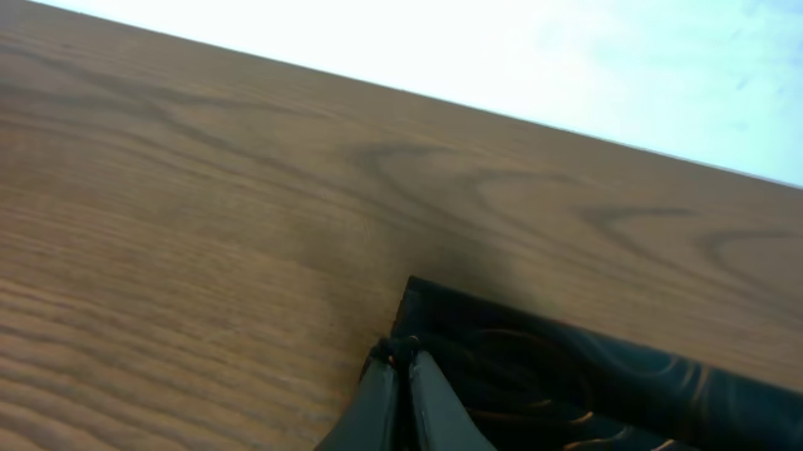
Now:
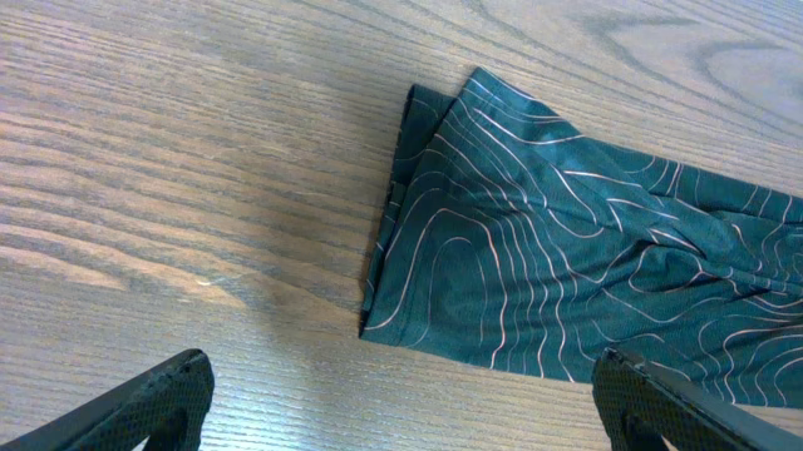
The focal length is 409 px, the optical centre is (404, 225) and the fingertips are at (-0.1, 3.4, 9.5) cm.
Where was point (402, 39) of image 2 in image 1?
[404, 230]
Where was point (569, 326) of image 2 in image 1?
out of view
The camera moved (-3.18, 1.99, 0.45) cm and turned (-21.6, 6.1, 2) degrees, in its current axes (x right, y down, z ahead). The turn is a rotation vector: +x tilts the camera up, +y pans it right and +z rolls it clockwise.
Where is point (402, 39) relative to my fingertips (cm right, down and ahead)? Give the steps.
In image 1: (404, 230)
Lens distortion: small
Corrected for the turn = (404, 230) rotated by (21.6, -6.1, -2) degrees = (356, 69)
Parallax in x = 356 - 402 = -46 px
Pixels from centre = 356 - 404 = -48 px
Depth = (focal length · move right - pixels from centre · move ahead) / parallax = (409 · (-3.18) - (-48) · 0.45) / (-46) = (-1300.62 - (-21.6)) / (-46) = -1279.02 / (-46) = 27.8 cm
Right of the camera ≈ -0.2 cm
Down from the camera ≈ -12.8 cm
Offset = (right, down, depth) - fingertips = (-0.2, -12.8, 27.8) - (-0.1, 3.4, 9.5) = (-0.1, -16.2, 18.3) cm
Would the fingertips close on that exact spot? no
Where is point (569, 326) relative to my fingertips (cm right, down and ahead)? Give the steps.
In image 1: out of view, so can't triangulate
Depth by eye ≈ 23.5 cm
Right of the camera = (x - centre x) · depth / focal length = (569 - 404) · 23.5 / 409 = 9.5 cm
Down from the camera = (y - centre y) · depth / focal length = (326 - 225) · 23.5 / 409 = 5.8 cm
Offset = (right, down, depth) - fingertips = (9.5, 5.8, 23.5) - (-0.1, 3.4, 9.5) = (9.6, 2.4, 14.0) cm
Would the fingertips close on that exact spot? no
